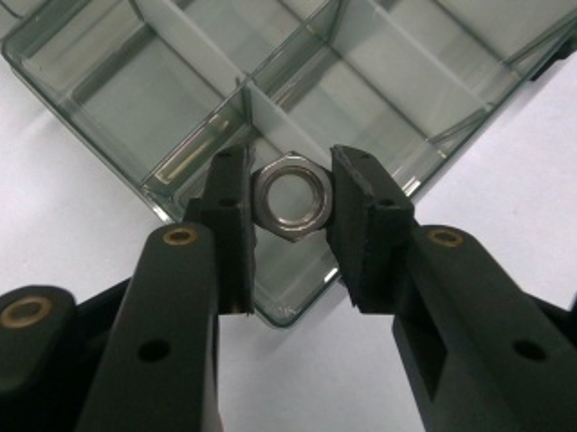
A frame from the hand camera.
Locate the steel hex nut with one point.
column 294, row 195
In terms of depth, which comes first from the camera: the spot at column 192, row 292 or the spot at column 550, row 65? Answer in a sentence.
From the camera's viewpoint, the closer of the spot at column 192, row 292 and the spot at column 550, row 65 is the spot at column 192, row 292.
